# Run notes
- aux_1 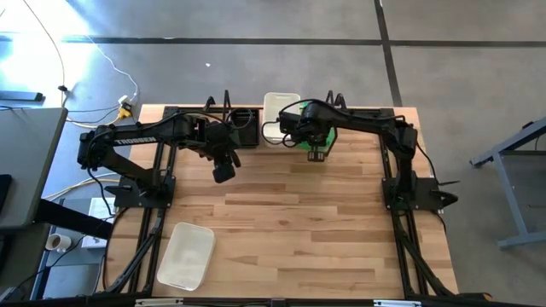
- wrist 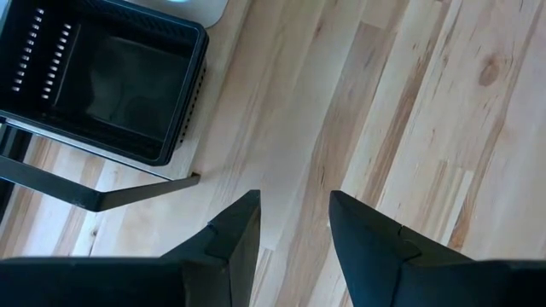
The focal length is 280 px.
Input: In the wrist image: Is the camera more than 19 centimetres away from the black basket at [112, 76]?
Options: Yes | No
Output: Yes
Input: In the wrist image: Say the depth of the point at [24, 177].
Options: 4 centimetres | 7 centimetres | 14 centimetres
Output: 14 centimetres
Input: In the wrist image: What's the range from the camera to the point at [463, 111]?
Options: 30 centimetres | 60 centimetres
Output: 30 centimetres
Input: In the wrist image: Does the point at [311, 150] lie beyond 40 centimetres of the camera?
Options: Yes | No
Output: No
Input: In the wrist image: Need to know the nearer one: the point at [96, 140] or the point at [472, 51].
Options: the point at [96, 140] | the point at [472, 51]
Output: the point at [96, 140]
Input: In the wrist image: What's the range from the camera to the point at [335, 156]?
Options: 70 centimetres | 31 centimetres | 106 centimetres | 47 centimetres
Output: 31 centimetres
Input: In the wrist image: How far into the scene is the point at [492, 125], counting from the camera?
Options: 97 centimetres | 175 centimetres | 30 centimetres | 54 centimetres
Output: 30 centimetres
